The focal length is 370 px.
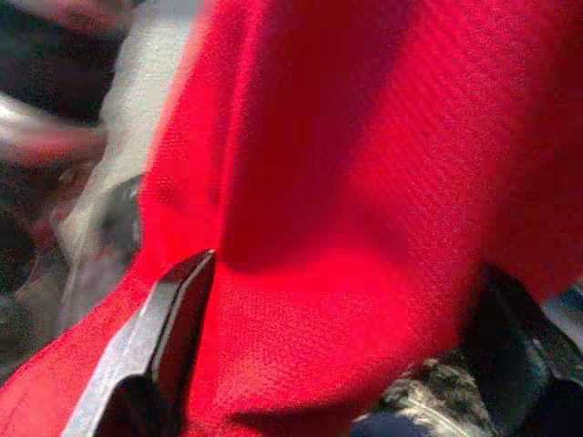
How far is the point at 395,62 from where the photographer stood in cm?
6.7

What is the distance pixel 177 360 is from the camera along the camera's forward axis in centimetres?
7.4

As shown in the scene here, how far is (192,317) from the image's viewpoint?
82mm

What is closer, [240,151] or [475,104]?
[475,104]

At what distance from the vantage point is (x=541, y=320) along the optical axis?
72 millimetres

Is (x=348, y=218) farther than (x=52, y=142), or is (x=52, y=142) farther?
(x=52, y=142)

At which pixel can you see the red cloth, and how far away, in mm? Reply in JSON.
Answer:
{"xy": [346, 181], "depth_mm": 83}

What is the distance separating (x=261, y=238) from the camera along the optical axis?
9.2 cm

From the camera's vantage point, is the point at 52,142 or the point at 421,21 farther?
the point at 52,142

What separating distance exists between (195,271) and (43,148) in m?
0.108

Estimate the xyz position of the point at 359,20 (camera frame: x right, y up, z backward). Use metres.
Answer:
(0.012, 0.035, -0.067)

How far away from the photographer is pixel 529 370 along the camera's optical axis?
6.9 cm

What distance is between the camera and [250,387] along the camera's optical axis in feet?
0.260

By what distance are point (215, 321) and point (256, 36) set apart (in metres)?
0.065

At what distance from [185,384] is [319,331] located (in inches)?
1.21

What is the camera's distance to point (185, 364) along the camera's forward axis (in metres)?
0.079

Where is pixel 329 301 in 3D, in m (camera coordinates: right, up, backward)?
(0.008, -0.020, -0.083)
